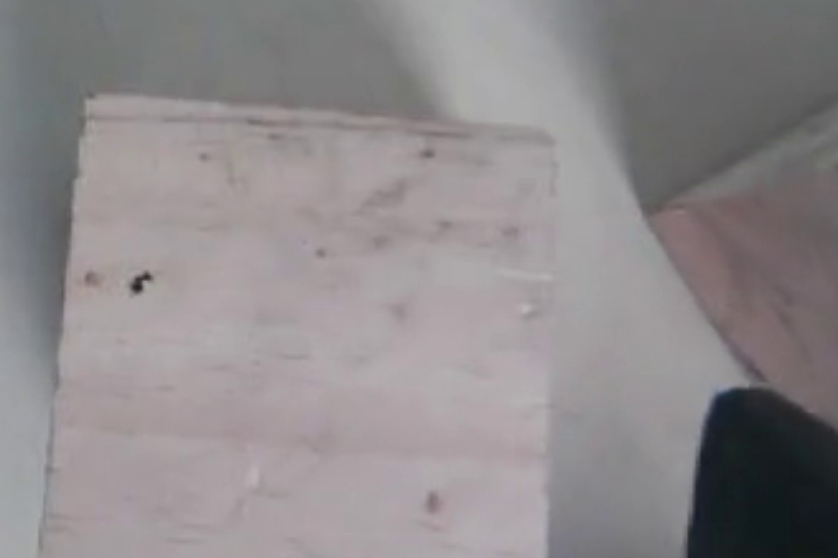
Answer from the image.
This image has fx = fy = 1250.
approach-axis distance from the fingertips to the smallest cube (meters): 0.03
